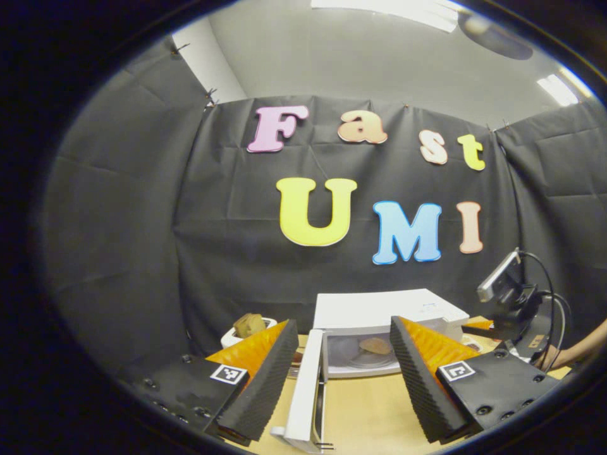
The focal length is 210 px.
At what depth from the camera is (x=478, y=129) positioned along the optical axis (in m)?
0.828

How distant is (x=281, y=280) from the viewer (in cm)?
83.5

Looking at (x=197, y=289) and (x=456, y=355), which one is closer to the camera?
(x=456, y=355)

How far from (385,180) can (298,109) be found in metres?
0.651

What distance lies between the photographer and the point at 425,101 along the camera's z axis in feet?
5.605

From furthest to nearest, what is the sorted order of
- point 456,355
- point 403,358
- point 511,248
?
point 511,248, point 403,358, point 456,355

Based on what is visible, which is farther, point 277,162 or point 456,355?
point 277,162

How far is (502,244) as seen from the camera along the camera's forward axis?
0.730 m

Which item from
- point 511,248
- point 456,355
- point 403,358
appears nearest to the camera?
point 456,355

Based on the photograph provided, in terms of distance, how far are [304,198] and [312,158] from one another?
23.9 centimetres

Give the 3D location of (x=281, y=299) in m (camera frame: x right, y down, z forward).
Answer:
(-0.105, 0.354, 0.828)

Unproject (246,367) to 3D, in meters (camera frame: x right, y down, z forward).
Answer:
(-0.034, 0.080, 0.077)

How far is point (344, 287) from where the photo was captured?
2.740 feet

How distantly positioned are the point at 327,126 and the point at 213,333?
1.331m

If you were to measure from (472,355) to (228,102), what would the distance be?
142.1 cm

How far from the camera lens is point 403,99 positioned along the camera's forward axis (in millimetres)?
1818

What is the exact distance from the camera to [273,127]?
0.937 m

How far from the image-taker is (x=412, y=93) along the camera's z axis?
5.587 ft

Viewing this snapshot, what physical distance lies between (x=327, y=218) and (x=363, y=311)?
494 mm

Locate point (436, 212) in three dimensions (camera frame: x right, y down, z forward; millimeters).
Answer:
(646, -93, 833)

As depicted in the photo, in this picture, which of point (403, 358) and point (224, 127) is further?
point (224, 127)

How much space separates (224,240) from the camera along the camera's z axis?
0.847m

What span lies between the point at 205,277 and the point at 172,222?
1.080ft
